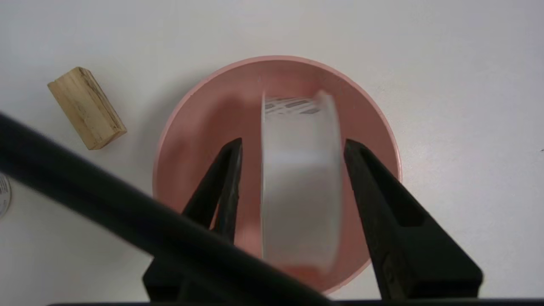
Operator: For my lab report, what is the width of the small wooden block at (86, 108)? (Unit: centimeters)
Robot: I'd say 3.4 cm.
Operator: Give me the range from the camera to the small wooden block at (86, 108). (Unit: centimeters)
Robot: Depth: 22.1 cm.
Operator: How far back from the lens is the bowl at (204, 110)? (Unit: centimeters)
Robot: Looks like 18.4 cm.
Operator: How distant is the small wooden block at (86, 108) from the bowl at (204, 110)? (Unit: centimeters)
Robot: 11.1 cm
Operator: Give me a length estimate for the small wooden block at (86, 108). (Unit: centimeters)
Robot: 6.4 cm, roughly.
